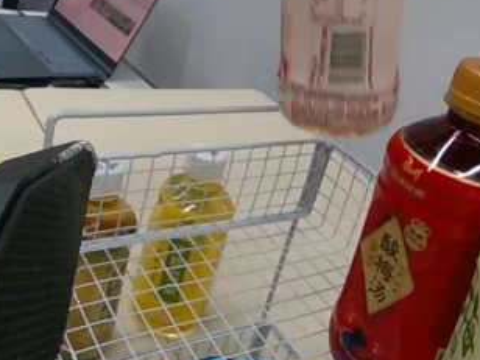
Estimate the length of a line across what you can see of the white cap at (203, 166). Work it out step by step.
Actual size: about 3.0 cm
Endpoints: (186, 166), (225, 166)
Size in the image = 225 - 186 = 39 px
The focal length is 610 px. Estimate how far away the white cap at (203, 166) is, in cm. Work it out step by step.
Distance = focal length * actual size / size in the image = 610 * 3.0 / 39 = 46.9 cm
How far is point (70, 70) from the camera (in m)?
1.030
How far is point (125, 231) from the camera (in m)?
0.405
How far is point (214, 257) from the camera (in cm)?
47.7
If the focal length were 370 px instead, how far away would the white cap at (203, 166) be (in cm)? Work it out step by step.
Distance = focal length * actual size / size in the image = 370 * 3.0 / 39 = 28.5 cm
